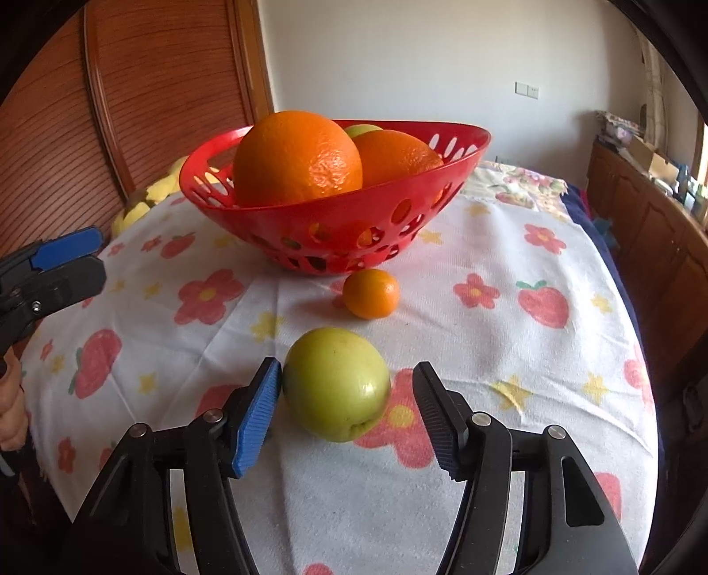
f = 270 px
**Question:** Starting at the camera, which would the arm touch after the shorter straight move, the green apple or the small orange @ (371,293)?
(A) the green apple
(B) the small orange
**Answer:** (A) the green apple

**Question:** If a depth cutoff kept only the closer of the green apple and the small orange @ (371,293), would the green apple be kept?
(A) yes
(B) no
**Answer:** (A) yes

